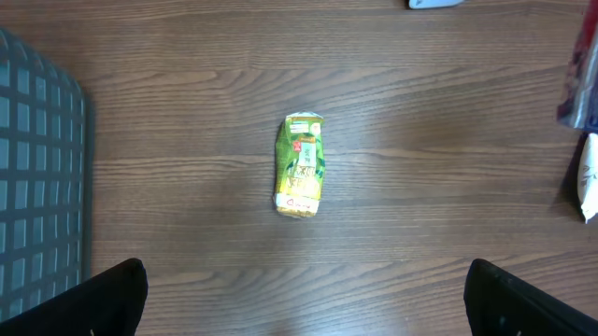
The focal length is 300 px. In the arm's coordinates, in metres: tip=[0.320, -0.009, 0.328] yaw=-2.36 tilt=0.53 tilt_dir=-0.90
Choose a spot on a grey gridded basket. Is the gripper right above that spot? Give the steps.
Grey gridded basket: at (37, 168)
Where the gripper would land: (283, 211)
Gap right in the image ≈ -0.260 m
Gap up in the image ≈ 0.048 m
Image right, in the arm's axes = (cos(yaw), sin(yaw)) = (cos(-2.36), sin(-2.36)) = (-0.710, -0.704)
Image up, in the arm's axes = (-sin(yaw), cos(yaw)) = (0.704, -0.710)
Move = gap right × image right + gap up × image up = -0.260 × (-0.710, -0.704) + 0.048 × (0.704, -0.710) = (0.218, 0.149) m
New position = tip + move = (0.320, -0.009) + (0.218, 0.149) = (0.538, 0.140) m
Length of the move = √(0.218² + 0.149²) = 0.264 m
Lined up (within 0.02 m)? 0.264 ≥ 0.02, so no
